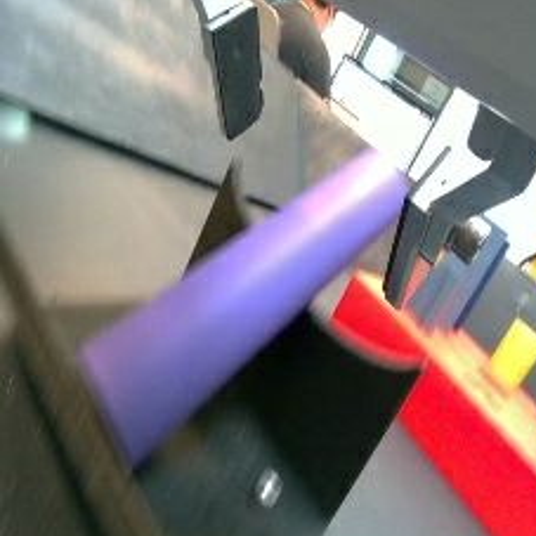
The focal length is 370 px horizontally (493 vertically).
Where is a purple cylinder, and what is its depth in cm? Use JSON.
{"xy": [152, 369], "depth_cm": 10.5}
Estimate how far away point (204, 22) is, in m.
0.158
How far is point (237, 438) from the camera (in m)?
0.160
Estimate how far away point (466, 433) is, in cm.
26.8
